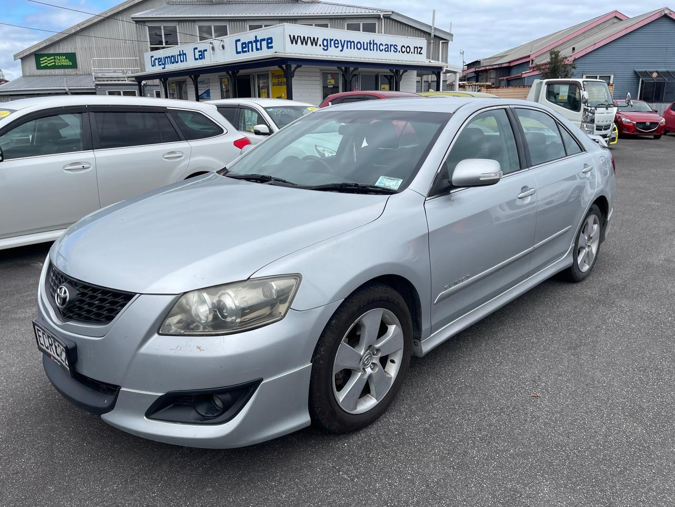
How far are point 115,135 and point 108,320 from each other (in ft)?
13.5

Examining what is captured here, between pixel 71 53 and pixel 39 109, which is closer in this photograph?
pixel 39 109

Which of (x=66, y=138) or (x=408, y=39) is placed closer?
(x=66, y=138)

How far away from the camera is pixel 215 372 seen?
6.58ft

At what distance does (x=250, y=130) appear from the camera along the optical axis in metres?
8.30

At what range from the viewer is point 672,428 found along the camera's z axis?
8.50 ft

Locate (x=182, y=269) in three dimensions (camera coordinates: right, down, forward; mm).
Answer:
(-619, 64, 2123)

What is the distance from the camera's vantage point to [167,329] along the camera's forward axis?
2.04 meters

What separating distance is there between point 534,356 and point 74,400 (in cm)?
261

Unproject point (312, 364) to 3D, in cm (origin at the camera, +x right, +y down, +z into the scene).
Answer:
(-10, 46, 222)

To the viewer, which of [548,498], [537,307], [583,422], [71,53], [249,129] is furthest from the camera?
[71,53]

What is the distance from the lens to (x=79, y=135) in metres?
5.44

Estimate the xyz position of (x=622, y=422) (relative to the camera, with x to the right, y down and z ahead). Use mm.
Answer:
(1416, 841, 2650)

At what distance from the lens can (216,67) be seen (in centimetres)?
2075

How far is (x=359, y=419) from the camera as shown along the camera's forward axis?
2.53 m

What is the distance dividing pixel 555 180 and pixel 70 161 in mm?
4479

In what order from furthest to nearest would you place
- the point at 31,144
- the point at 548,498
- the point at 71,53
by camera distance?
1. the point at 71,53
2. the point at 31,144
3. the point at 548,498

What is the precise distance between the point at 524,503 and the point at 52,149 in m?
5.17

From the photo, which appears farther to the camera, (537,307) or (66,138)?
(66,138)

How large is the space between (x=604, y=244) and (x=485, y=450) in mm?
4259

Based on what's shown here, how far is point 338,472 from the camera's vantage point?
2322 mm

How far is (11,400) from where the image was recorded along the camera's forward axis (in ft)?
9.55

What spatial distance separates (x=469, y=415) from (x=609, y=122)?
1391cm
